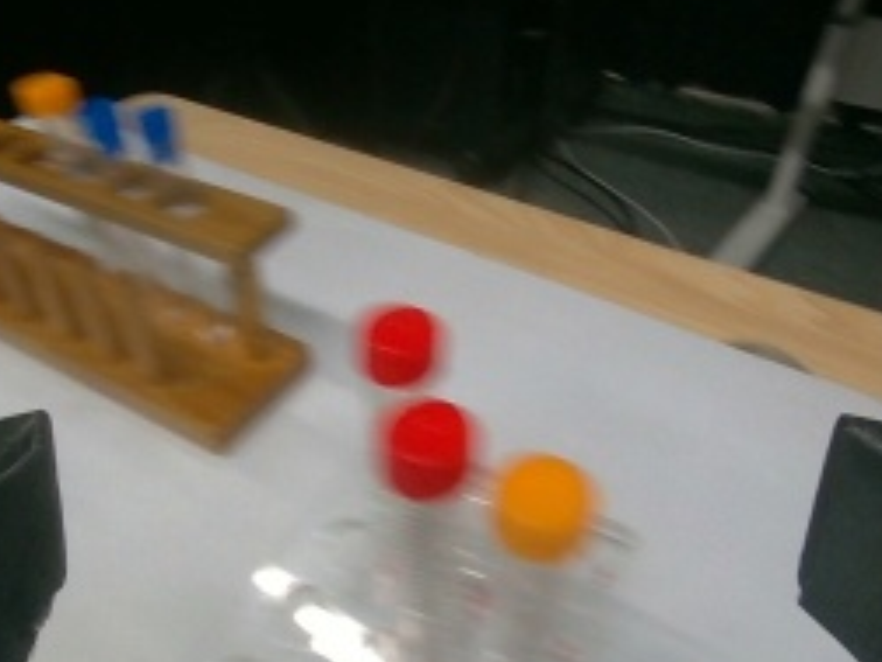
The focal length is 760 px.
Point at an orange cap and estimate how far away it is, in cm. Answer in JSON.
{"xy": [547, 502], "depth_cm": 14.9}
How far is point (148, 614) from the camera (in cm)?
27.3
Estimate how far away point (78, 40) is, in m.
1.16
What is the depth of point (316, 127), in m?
1.64
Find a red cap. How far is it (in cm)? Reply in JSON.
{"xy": [428, 432], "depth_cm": 15.6}
